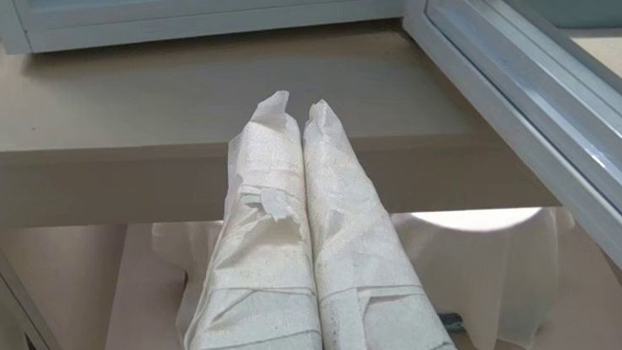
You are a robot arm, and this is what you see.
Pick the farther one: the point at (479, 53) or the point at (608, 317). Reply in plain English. The point at (608, 317) sits farther back.
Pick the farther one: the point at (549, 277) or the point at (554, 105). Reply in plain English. The point at (549, 277) sits farther back.
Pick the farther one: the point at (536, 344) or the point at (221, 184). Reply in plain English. The point at (536, 344) sits farther back.
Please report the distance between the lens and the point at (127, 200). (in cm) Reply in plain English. Around 44.1cm.
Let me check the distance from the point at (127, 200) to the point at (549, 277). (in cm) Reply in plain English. Roughly 59.5cm in a straight line.
